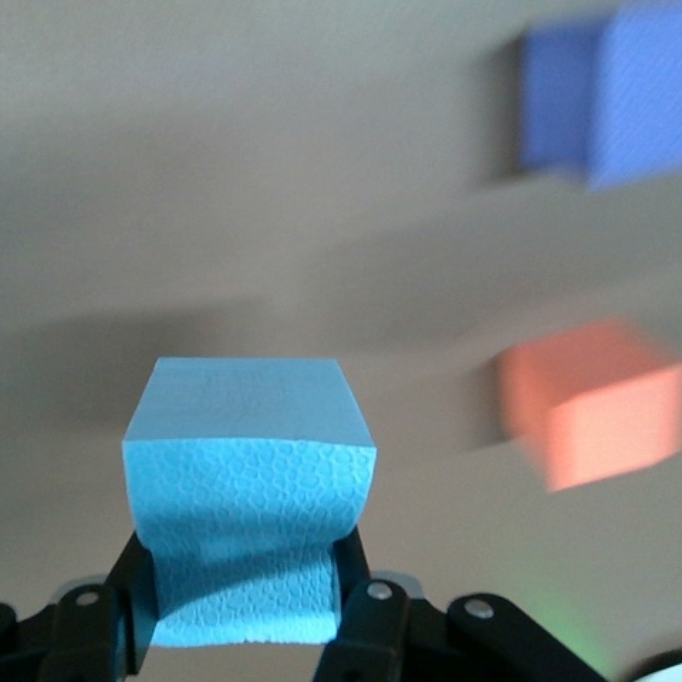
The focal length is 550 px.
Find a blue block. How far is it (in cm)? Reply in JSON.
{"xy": [249, 453], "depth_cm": 13.4}
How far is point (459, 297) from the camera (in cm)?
30.6
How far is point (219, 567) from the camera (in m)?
0.142
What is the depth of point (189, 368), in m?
0.177
